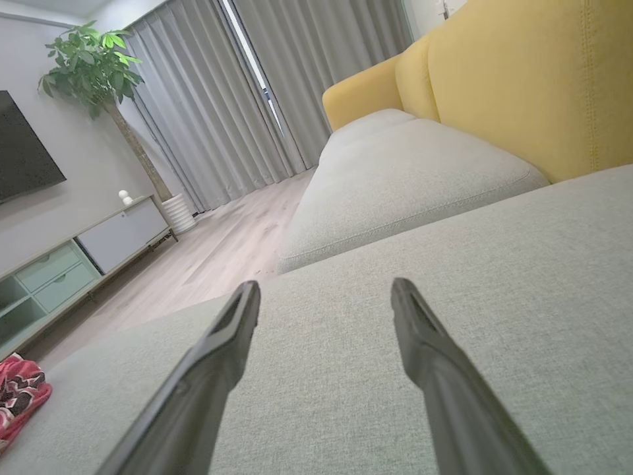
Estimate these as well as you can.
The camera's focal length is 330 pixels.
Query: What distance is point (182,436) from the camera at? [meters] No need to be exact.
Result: Depth: 0.06 m.
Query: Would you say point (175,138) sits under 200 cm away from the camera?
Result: nope
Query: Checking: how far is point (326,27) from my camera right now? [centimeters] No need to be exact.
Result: About 327 cm from the camera.
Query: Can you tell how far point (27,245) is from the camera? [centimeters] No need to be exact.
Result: That's 221 cm.
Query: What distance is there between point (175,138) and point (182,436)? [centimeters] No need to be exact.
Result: I'd say 429 cm.
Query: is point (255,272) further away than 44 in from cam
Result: yep
